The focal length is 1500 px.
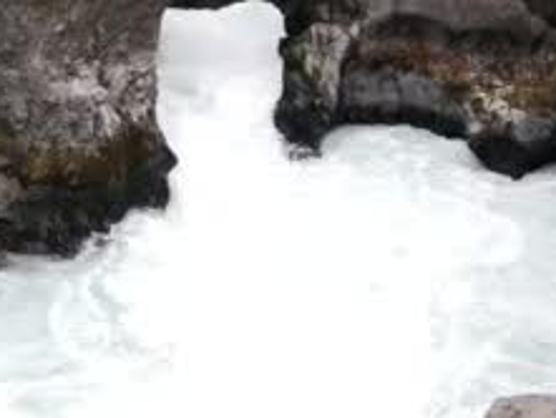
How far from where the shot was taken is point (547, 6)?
1012 inches

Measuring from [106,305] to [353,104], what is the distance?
7.42 meters

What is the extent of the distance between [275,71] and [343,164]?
114 inches

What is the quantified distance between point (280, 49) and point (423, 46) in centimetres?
261

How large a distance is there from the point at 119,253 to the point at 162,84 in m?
4.93

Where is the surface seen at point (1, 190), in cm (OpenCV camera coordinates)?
(-405, -28, 2186)

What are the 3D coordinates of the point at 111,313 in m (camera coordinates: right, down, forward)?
(-2.23, 1.40, 20.14)

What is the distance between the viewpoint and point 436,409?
18029mm

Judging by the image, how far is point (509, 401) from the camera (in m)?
15.7

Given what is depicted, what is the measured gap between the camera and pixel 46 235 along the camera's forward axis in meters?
22.0

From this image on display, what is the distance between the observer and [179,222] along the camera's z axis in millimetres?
22784

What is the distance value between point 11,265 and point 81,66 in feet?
10.9

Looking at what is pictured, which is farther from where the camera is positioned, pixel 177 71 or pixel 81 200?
pixel 177 71

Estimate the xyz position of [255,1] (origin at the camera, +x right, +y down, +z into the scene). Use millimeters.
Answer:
(-422, -3860, 27693)

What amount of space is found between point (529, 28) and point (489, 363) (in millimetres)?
8402

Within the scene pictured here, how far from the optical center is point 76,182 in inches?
882

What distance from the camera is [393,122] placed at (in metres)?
26.1

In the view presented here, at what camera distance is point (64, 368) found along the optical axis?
1877 centimetres

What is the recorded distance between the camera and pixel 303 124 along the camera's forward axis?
25372mm
